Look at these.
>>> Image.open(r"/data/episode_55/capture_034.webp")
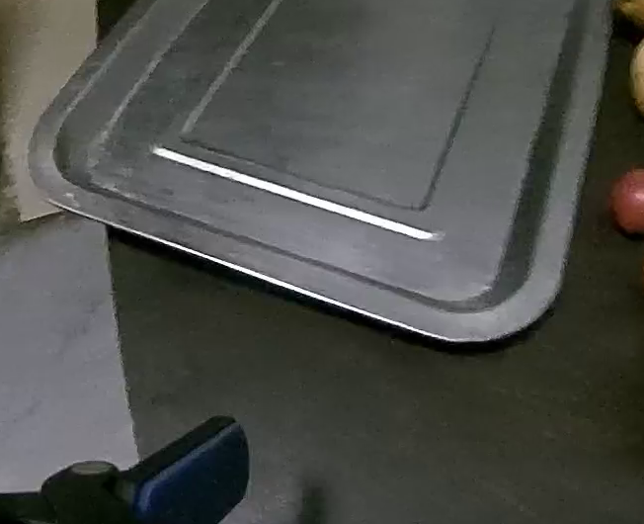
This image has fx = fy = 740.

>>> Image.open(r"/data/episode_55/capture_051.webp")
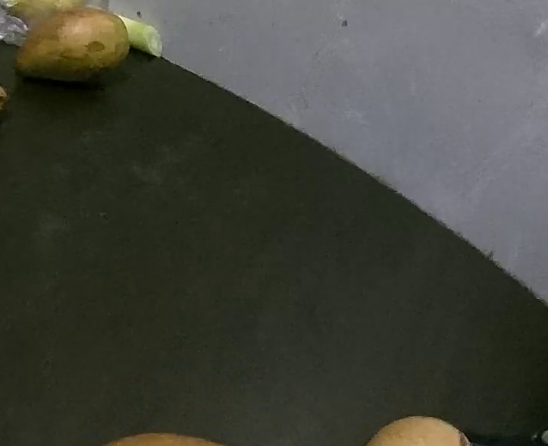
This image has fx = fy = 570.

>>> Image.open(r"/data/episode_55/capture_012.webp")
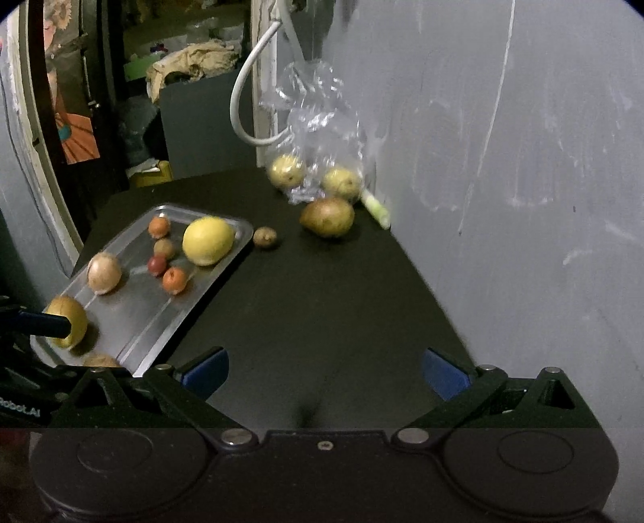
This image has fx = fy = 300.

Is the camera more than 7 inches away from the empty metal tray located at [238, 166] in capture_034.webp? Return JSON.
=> {"value": true}
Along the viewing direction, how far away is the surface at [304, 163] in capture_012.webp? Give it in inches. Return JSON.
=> {"value_in": 17}
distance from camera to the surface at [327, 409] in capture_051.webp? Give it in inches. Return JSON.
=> {"value_in": 9}
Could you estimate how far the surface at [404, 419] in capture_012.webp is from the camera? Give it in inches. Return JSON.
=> {"value_in": 9}
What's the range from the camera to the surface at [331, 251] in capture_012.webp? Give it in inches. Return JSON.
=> {"value_in": 15}
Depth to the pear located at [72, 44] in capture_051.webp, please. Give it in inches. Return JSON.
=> {"value_in": 13}
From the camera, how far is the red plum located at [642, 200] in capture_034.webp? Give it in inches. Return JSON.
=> {"value_in": 10}
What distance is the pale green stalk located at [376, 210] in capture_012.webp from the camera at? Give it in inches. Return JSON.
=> {"value_in": 17}
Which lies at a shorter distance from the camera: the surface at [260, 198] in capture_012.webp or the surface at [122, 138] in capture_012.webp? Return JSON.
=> {"value": "surface at [260, 198] in capture_012.webp"}
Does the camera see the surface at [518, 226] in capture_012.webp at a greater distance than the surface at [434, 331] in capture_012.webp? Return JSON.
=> {"value": false}
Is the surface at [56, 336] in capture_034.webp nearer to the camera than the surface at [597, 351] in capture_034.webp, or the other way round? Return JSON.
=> {"value": "surface at [597, 351] in capture_034.webp"}
